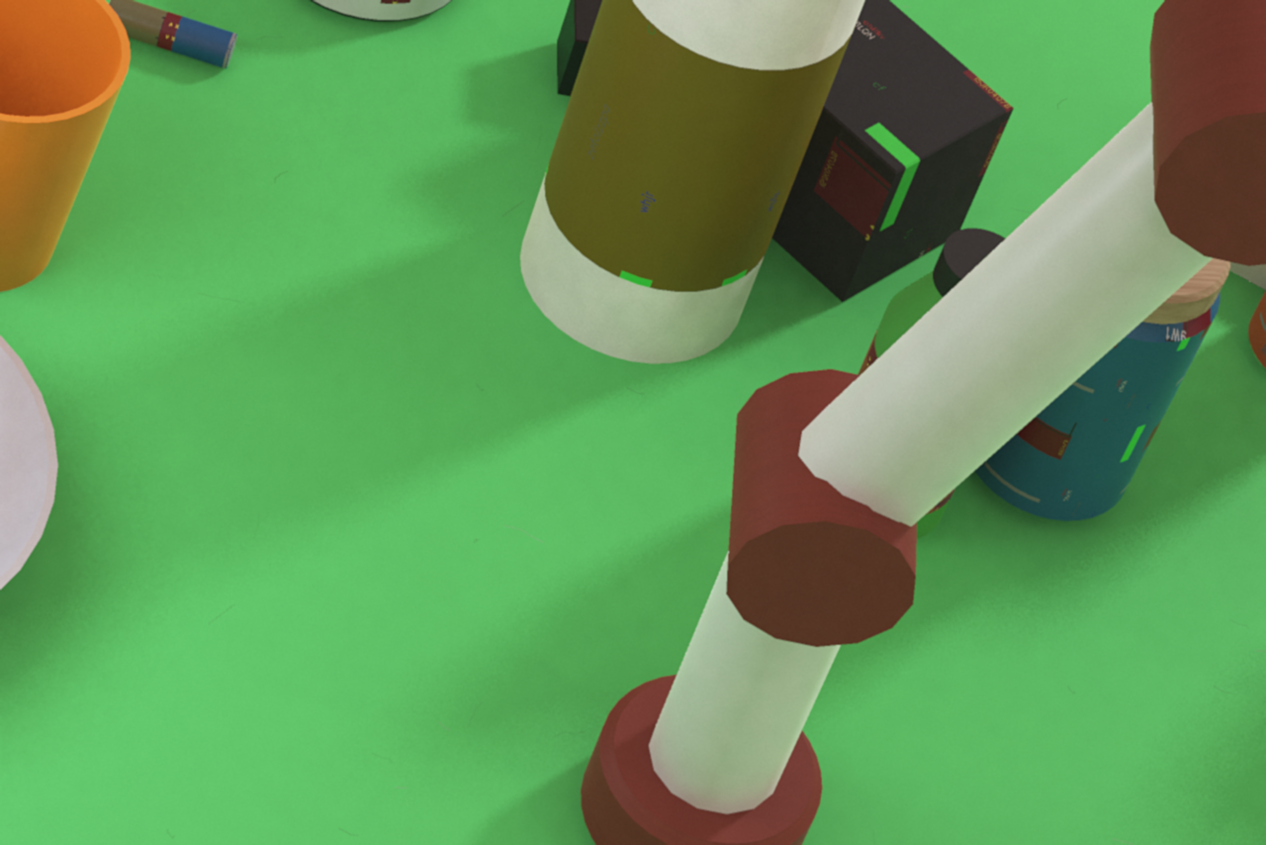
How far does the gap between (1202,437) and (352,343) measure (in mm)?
335

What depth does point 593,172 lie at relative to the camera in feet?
5.016

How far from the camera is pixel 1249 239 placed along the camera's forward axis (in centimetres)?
118.2

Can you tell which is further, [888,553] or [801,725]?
[801,725]

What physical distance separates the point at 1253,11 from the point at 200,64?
0.567 meters

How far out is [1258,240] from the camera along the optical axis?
3.878 feet

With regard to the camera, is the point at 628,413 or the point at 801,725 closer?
the point at 801,725

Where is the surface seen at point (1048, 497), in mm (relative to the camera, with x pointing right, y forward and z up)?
(154, 1563, -28)

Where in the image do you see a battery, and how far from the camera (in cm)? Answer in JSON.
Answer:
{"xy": [175, 33], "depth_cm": 161.8}

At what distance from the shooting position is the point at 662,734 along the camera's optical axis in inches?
55.15

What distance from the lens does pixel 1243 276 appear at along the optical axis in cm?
169.4

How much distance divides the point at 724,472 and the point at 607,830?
0.624ft

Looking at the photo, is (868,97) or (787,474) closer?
(787,474)

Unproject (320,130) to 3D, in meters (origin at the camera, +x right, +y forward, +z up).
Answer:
(-0.120, 1.620, 0.112)

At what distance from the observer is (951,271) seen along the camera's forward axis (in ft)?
4.820

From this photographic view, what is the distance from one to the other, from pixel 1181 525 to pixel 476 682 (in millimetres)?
299

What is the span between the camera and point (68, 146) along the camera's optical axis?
1465 millimetres

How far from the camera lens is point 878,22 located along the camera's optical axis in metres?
1.631
